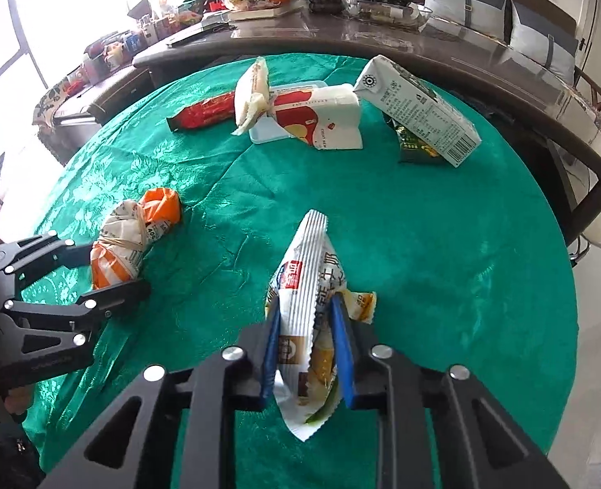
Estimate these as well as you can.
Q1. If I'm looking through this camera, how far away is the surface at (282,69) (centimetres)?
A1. 32.6 centimetres

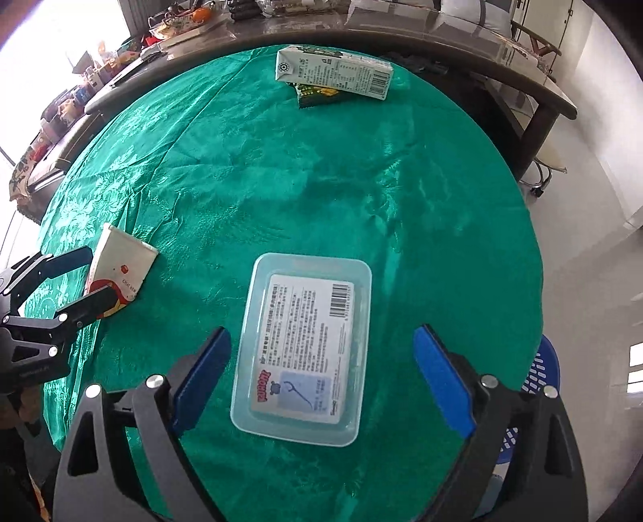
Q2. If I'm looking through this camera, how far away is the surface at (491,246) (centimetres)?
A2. 15.2 centimetres

